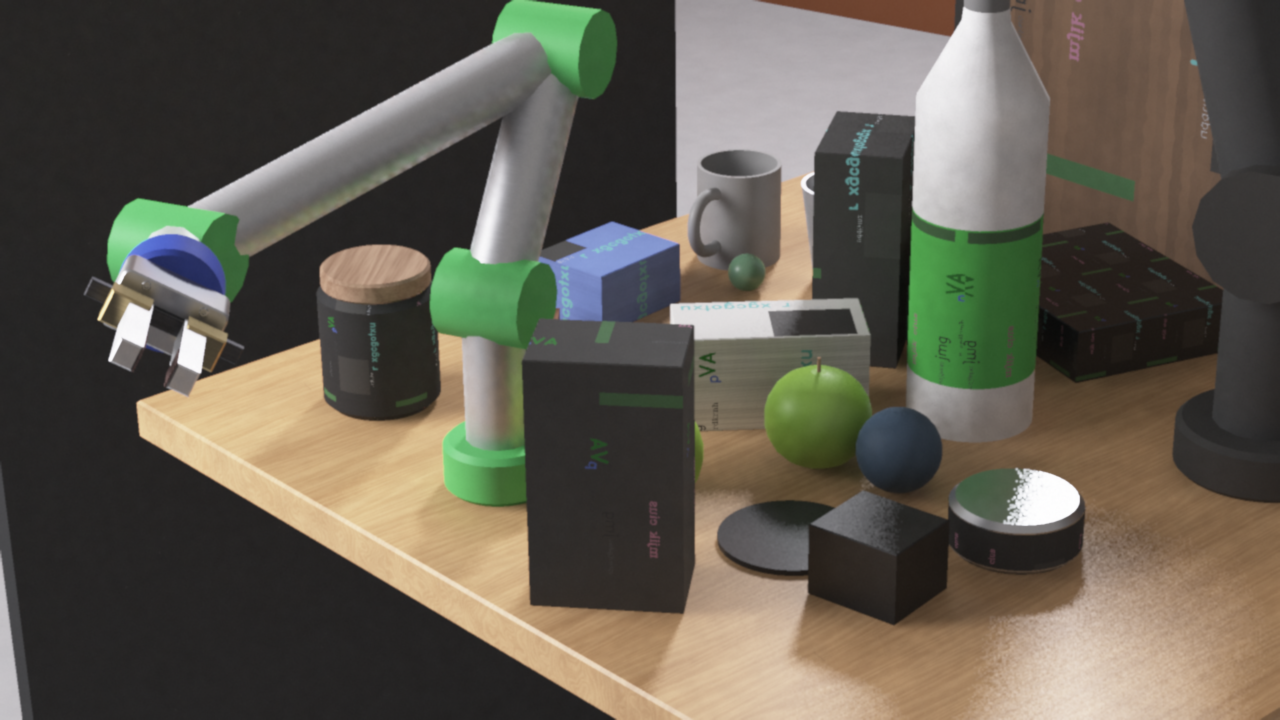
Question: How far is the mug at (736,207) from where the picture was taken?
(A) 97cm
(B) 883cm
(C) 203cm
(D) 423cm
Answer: C

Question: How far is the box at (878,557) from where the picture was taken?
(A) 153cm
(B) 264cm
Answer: A

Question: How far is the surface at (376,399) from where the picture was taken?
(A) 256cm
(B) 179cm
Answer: B

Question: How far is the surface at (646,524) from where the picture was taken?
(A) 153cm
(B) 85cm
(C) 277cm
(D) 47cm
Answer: A

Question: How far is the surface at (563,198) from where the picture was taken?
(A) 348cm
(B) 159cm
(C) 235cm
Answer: C

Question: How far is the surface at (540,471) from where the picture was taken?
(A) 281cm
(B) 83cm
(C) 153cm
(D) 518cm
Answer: C

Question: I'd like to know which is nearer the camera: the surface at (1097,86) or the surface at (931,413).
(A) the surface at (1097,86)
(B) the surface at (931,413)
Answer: B

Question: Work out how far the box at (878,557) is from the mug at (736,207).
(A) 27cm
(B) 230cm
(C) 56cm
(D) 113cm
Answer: C

